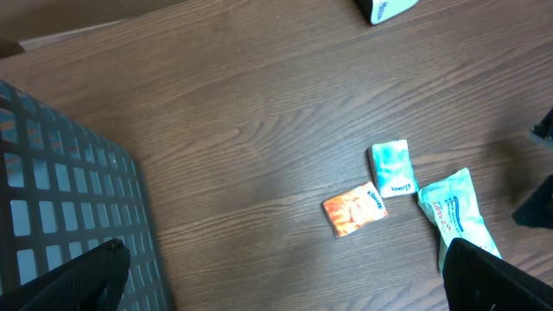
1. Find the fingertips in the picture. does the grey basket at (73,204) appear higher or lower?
Higher.
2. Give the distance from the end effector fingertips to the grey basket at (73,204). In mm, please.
242 mm.
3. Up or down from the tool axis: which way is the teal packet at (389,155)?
Down.
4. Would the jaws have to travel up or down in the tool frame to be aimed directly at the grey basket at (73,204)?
Down.
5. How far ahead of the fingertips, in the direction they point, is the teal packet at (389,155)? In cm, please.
27.5 cm.
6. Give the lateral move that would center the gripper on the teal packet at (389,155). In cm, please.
15.3 cm right.
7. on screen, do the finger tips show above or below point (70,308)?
Above.
